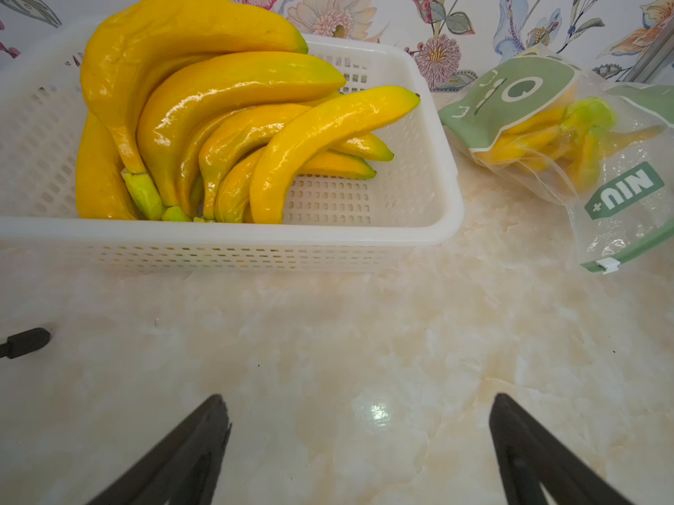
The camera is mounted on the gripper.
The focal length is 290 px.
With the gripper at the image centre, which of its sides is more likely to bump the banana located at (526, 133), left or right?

Right

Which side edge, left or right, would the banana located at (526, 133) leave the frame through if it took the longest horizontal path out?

Left

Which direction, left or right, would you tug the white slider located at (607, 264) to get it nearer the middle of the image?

Left

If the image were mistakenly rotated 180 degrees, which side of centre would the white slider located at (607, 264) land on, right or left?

Left

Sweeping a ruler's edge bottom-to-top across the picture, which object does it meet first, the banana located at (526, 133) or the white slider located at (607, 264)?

The white slider

